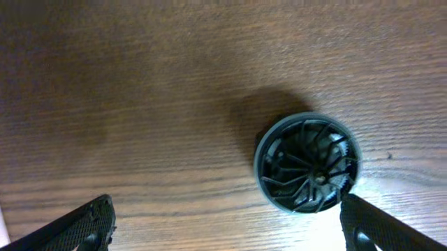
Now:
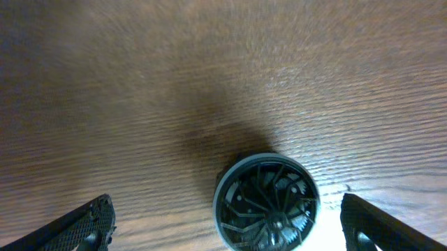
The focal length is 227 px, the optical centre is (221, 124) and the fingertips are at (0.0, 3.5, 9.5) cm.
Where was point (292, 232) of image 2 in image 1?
[332, 190]
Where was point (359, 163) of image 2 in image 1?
[405, 131]
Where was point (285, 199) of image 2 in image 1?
[328, 157]
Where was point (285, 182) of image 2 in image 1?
[328, 142]
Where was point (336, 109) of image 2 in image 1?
[386, 74]
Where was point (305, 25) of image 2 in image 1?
out of view
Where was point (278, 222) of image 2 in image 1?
[320, 178]
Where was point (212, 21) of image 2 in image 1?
out of view
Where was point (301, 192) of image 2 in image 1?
[343, 153]
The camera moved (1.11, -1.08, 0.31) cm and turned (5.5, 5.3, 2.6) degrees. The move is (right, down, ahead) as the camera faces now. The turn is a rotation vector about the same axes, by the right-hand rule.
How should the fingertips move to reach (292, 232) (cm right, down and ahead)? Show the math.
Match in image 1: (332, 190)
Lens distortion: small
Without the rotation = (332, 190) rotated by (-5.5, -5.3, -2.6) degrees = (313, 206)
Disparity in y = 206 - 232 = -26 px
Pixels from centre = 206 - 124 = 82 px
Depth = (focal length × move down - pixels from centre × move ahead) / disparity = (227 × (-1.08) - 82 × 0.31) / (-26) = (-245.16 - 25.42) / (-26) = -270.58 / (-26) = 10.4 cm
Right of the camera = (x - centre x) × depth / focal length = (292 - 221) × 10.4 / 227 = 3.3 cm
Down from the camera = (y - centre y) × depth / focal length = (232 - 124) × 10.4 / 227 = 4.9 cm
From the fingertips = (right, down, depth) - fingertips = (3.3, 4.9, 10.4) - (0.0, 3.5, 9.5) = (3.3, 1.4, 0.9) cm
If I closed now, would that point be between the fingertips? maybe
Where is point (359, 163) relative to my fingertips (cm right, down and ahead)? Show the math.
Match in image 1: (405, 131)
Lens distortion: small
Without the rotation = (405, 131) rotated by (-5.5, -5.3, -2.6) degrees = (374, 144)
Disparity in y = 144 - 163 = -19 px
Pixels from centre = 144 - 124 = 20 px
Depth = (focal length × move down - pixels from centre × move ahead) / disparity = (227 × (-1.08) - 20 × 0.31) / (-19) = (-245.16 - 6.2) / (-19) = -251.36 / (-19) = 13.2 cm
Right of the camera = (x - centre x) × depth / focal length = (359 - 221) × 13.2 / 227 = 8.0 cm
Down from the camera = (y - centre y) × depth / focal length = (163 - 124) × 13.2 / 227 = 2.3 cm
From the fingertips = (right, down, depth) - fingertips = (8.0, 2.3, 13.2) - (0.0, 3.5, 9.5) = (8.0, -1.2, 3.7) cm
If I closed now, would that point be between the fingertips? no
